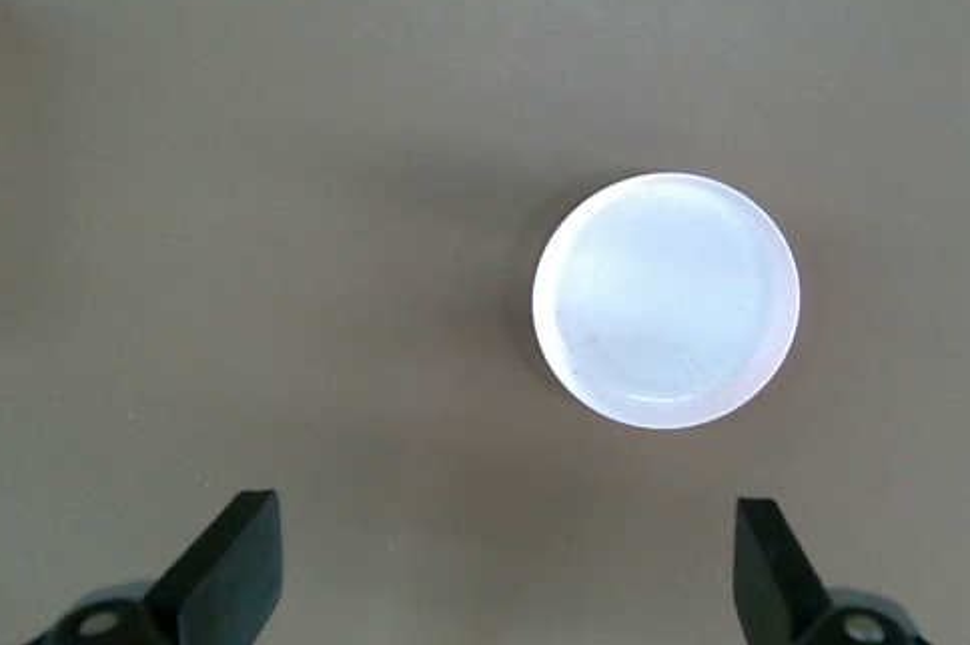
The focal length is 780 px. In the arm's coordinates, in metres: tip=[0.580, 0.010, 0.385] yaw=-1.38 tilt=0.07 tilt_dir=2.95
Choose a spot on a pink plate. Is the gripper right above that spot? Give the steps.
Pink plate: pixel (666, 301)
Going straight down, the gripper lands at: (559, 220)
Error right in the picture: about 0.076 m
Error up in the picture: about -0.058 m
Picture right, in the arm's axes = (cos(yaw), sin(yaw)) = (cos(-1.38), sin(-1.38)) = (0.190, -0.982)
Picture up, in the arm's axes = (-sin(yaw), cos(yaw)) = (0.982, 0.190)
Move = error right * picture right + error up * picture up = 0.076 * (0.190, -0.982) + (-0.058) * (0.982, 0.190) = (-0.043, -0.086) m
New position = tip + move = (0.580, 0.010) + (-0.043, -0.086) = (0.537, -0.076) m
Distance to move = sqrt((-0.043)^2 + (-0.086)^2) = 0.096 m
Lined up (within 0.02 m)? 0.096 >= 0.02, so no
